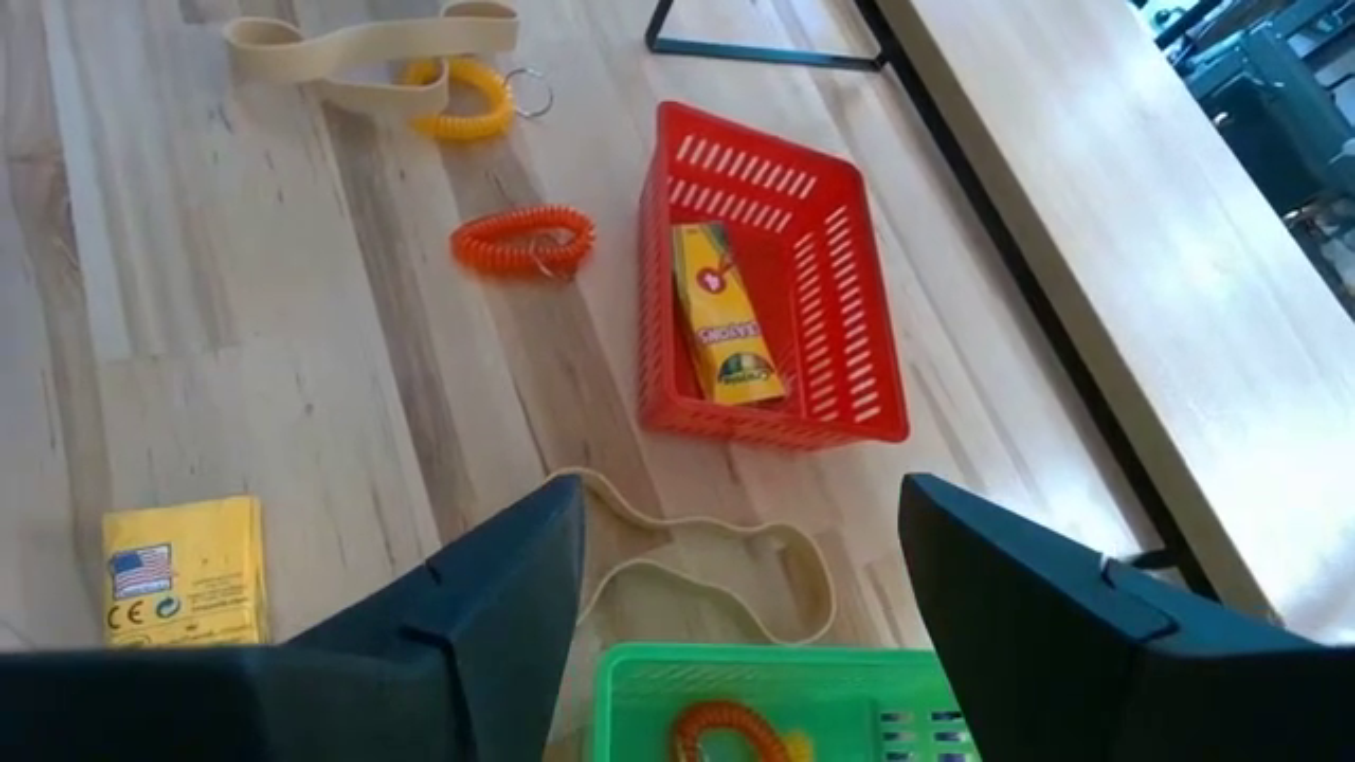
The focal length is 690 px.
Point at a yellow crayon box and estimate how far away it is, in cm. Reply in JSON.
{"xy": [720, 318], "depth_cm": 31.8}
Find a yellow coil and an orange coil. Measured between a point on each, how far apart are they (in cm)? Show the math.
Yellow coil: at (466, 96), depth ≈ 33.4 cm
Orange coil: at (524, 240), depth ≈ 30.9 cm
Offset in the image plane ≈ 8.3 cm
Depth offset = 33.4 − 30.9 = 2.5 cm
Straight-line distance = √(offset in the image plane² + depth offset²) = √(8.3² + 2.5²) = 8.7 cm
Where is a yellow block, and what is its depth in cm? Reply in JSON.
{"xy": [187, 570], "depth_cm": 19.7}
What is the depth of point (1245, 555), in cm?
20.3
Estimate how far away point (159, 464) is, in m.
0.217
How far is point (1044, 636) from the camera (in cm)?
7.1
